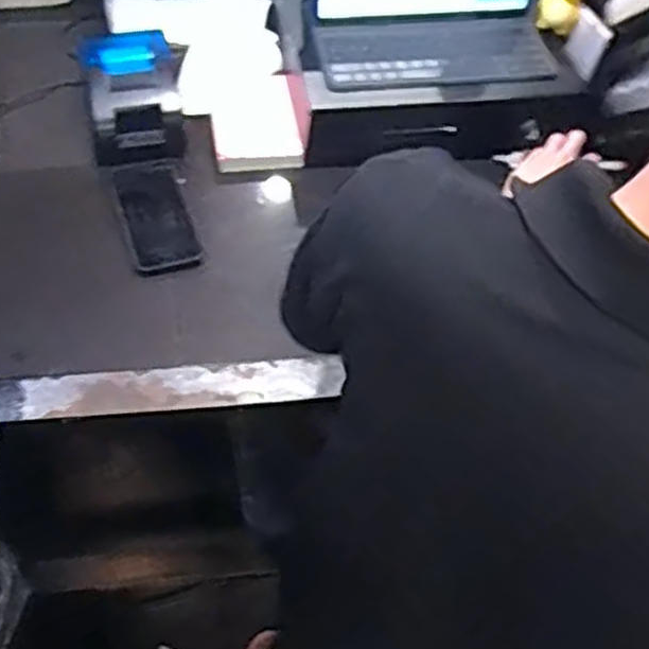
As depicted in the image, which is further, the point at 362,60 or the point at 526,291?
the point at 362,60

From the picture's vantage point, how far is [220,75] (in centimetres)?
107.1

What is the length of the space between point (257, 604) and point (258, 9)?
3.456ft

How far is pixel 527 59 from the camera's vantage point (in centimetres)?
101.8

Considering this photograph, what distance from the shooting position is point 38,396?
0.794 m

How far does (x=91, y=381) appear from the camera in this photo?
82.0cm

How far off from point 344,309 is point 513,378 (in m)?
0.110

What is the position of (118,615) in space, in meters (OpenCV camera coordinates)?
(-0.367, 0.519, 1.447)

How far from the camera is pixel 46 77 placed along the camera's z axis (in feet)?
3.453

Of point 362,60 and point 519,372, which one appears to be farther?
point 362,60

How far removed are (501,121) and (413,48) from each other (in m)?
0.138

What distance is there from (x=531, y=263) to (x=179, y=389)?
460 mm

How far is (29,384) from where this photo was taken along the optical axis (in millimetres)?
798

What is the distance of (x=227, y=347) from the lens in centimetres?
87.4

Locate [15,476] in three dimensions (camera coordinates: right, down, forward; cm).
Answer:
(-40.9, 20.2, 105.9)

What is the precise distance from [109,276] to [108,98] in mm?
221

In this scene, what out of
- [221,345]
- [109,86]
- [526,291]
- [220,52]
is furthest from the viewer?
[220,52]

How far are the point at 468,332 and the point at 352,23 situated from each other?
0.678m

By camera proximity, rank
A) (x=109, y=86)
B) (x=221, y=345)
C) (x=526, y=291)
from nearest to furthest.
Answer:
(x=526, y=291)
(x=221, y=345)
(x=109, y=86)

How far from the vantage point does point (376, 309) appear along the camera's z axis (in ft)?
1.655

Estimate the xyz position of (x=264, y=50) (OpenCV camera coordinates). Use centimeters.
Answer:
(-8.0, -36.3, 109.5)

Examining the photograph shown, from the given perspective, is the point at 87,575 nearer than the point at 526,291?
No

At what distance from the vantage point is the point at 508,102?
3.282 ft
